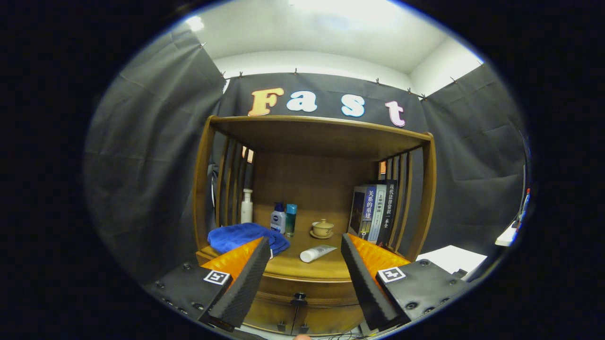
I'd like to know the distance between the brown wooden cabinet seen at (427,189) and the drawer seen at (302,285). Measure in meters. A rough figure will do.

They're about 0.40 m apart.

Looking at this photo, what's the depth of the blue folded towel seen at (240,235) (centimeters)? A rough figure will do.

It's about 36 cm away.

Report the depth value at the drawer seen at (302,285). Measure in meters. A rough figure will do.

It's roughly 0.27 m from the lens.

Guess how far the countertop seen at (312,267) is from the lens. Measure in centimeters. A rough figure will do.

Around 33 cm.

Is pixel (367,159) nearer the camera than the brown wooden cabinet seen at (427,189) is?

no

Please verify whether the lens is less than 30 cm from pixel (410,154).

no

